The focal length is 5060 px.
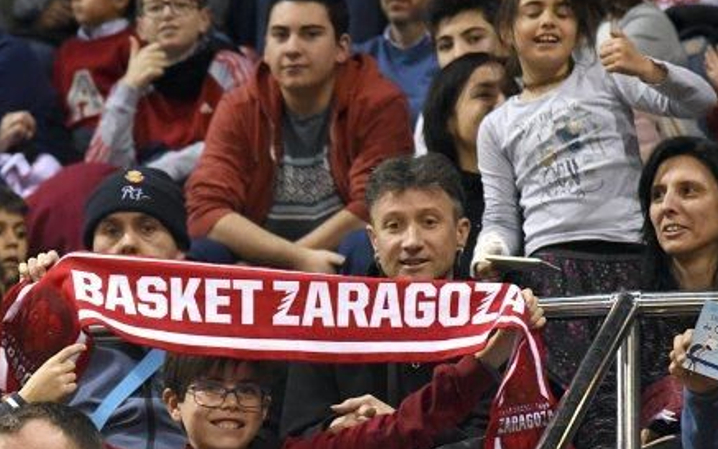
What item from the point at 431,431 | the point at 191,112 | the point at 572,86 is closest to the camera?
the point at 431,431

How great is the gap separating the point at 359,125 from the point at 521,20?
1.79 meters

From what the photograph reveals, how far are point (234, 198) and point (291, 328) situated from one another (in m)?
4.10

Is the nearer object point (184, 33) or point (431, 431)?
point (431, 431)

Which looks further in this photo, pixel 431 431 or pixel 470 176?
pixel 470 176

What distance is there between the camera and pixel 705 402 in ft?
35.7

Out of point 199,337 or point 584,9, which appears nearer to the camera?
point 199,337

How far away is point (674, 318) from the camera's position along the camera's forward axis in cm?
1315

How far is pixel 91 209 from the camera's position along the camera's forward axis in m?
14.8

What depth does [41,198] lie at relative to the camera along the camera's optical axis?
17096mm

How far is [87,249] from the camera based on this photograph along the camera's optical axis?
586 inches

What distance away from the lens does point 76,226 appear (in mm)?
16738

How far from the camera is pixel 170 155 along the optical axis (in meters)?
17.7

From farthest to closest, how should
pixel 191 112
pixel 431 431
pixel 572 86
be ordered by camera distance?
pixel 191 112 > pixel 572 86 > pixel 431 431

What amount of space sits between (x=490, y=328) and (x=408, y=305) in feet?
1.18

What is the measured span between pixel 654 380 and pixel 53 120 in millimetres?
6270

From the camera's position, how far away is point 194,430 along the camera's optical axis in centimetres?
1186

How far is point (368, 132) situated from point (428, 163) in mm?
2748

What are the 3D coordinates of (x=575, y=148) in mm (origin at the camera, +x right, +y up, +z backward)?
(610, 212, -14222)

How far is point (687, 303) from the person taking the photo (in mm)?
11903

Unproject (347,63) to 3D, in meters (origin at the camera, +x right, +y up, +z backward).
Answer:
(-0.04, 0.53, -16.64)

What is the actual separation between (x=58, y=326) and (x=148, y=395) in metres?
1.05

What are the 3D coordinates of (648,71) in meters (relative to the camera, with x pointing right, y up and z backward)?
(0.78, 0.41, -13.72)
